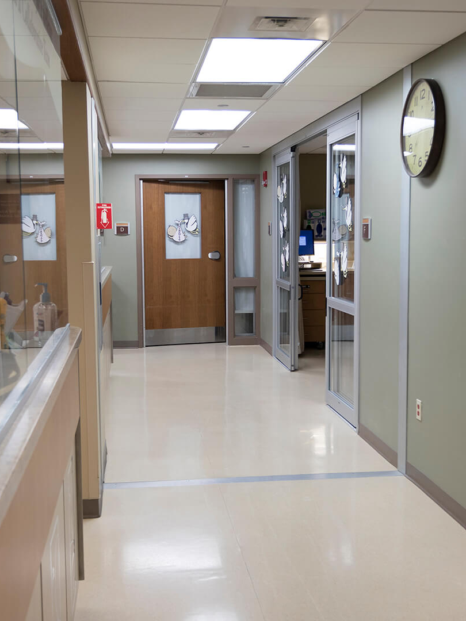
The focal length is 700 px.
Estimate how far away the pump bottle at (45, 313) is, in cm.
245.9
